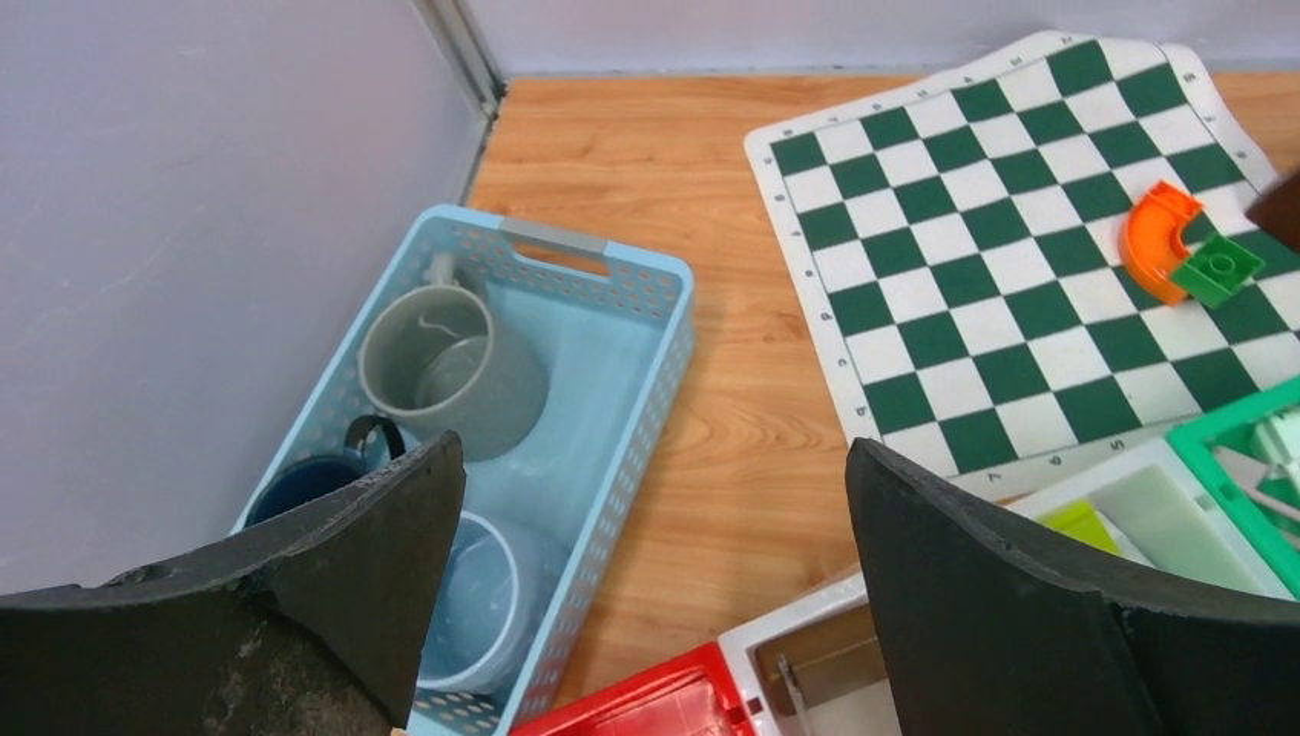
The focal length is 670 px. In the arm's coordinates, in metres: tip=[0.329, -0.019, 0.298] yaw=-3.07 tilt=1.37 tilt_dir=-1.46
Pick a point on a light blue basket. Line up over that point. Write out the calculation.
Light blue basket: pixel (607, 328)
Spot straight below the gripper: (745, 616)
Offset right in the picture ≈ -0.090 m
Offset up in the picture ≈ 0.203 m
Picture right, in the arm's axes = (cos(yaw), sin(yaw)) = (cos(-3.07), sin(-3.07)) = (-0.997, -0.072)
Picture up, in the arm's axes = (-sin(yaw), cos(yaw)) = (0.072, -0.997)
Move = offset right * picture right + offset up * picture up = -0.090 * (-0.997, -0.072) + 0.203 * (0.072, -0.997) = (0.104, -0.196) m
New position = tip + move = (0.329, -0.019) + (0.104, -0.196) = (0.433, -0.215) m
Distance to move = sqrt(0.104^2 + (-0.196)^2) = 0.222 m
Lined up already (within 0.02 m)? 0.222 >= 0.02, so no
